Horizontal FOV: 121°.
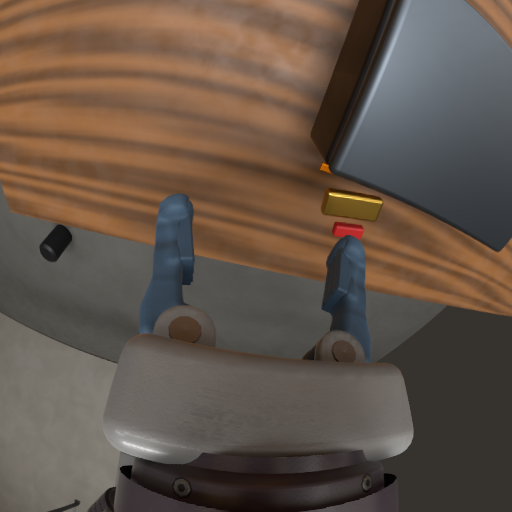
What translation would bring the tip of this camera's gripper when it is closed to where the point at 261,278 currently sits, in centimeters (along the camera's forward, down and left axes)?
(154.2, 16.8, -3.3)

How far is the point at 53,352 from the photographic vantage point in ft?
9.811

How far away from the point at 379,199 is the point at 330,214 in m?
0.043

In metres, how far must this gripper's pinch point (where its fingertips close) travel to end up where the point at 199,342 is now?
0.073

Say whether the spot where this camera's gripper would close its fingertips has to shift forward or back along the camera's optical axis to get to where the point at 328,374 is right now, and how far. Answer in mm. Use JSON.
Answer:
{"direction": "back", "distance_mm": 74}

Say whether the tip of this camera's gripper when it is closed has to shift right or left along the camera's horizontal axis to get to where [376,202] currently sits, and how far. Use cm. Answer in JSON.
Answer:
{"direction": "right", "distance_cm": 9.0}

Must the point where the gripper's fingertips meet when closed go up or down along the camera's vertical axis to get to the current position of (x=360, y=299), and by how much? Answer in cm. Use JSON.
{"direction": "down", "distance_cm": 3.1}

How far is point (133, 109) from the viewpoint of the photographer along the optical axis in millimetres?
212

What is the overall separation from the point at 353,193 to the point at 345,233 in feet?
0.108

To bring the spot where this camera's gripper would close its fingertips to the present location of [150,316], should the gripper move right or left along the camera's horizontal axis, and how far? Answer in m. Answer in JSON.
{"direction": "left", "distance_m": 0.036}

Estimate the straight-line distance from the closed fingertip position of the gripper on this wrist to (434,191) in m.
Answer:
0.152

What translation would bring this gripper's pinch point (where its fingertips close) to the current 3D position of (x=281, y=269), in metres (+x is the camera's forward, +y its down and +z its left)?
(0.253, 0.034, -0.035)

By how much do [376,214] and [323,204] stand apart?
4.6 centimetres

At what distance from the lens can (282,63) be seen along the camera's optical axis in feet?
0.598

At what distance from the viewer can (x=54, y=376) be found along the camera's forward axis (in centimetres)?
272.2

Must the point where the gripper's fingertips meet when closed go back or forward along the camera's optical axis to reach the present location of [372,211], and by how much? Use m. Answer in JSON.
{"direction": "forward", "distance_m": 0.056}

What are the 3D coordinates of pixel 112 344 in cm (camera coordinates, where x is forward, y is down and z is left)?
(275.8, 120.8, 196.0)

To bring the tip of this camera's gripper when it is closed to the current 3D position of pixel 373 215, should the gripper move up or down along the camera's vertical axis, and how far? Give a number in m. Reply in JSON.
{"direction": "up", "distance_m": 0.020}

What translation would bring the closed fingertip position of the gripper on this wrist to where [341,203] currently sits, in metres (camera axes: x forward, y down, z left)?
(0.053, -0.027, -0.061)

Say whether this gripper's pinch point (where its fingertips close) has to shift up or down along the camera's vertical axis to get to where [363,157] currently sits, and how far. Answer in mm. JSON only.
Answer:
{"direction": "up", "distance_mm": 55}
